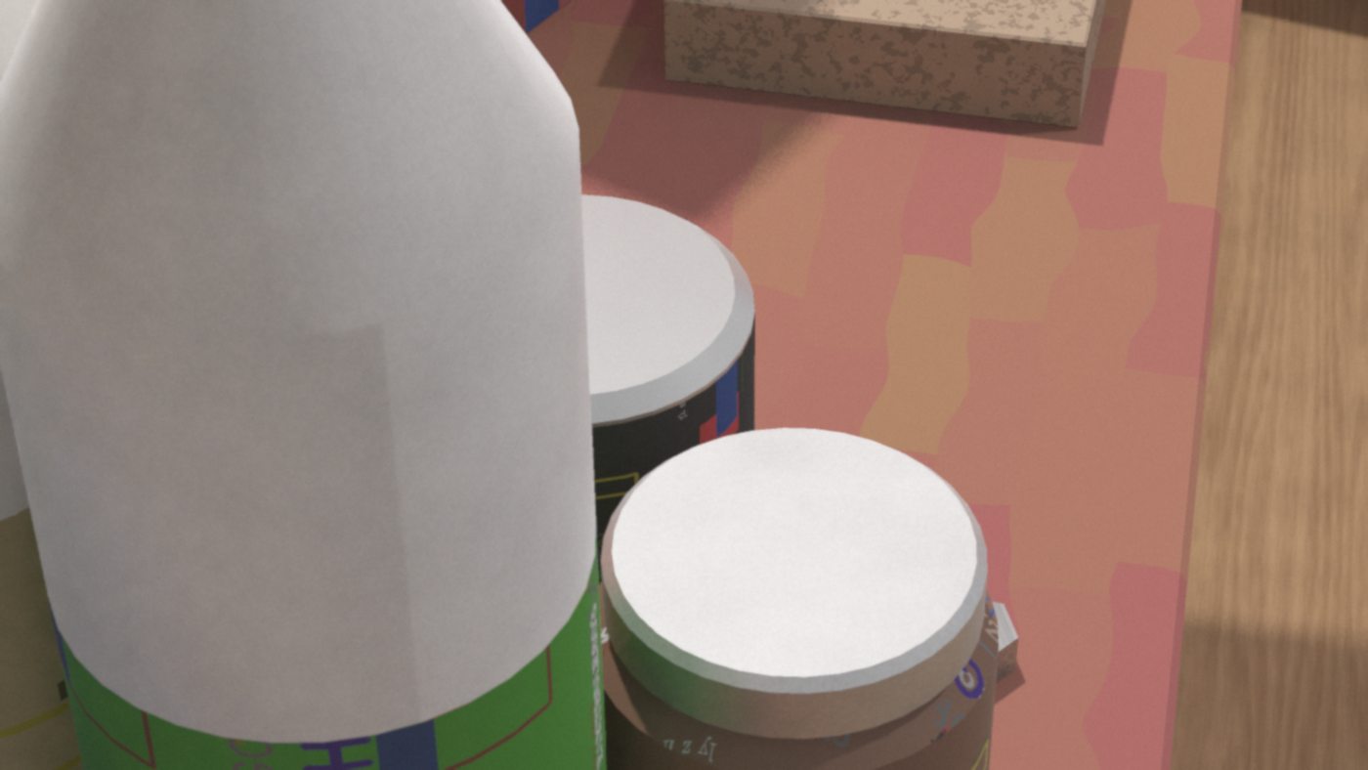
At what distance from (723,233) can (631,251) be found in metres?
0.190

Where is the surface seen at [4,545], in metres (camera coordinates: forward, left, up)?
(0.487, 0.111, -0.026)

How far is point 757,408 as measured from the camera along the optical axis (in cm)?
74.3

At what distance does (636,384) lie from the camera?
579 millimetres

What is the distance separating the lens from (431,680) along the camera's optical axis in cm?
44.3

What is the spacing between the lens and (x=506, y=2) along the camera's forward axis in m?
0.872

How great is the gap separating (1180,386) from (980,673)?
0.238 metres

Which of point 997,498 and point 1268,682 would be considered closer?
point 997,498

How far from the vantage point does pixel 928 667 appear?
508 mm

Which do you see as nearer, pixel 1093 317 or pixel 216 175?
pixel 216 175

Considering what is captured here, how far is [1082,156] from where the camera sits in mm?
824

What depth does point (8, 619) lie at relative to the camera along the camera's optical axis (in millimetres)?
496

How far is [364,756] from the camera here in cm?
44.8

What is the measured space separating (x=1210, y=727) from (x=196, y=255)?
4.761 ft

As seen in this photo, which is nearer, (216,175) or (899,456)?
(216,175)

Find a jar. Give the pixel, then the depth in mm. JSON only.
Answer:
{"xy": [796, 612], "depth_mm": 512}

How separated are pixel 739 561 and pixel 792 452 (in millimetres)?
31

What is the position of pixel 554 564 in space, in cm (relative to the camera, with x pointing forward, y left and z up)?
(45.3, 2.0, -2.7)
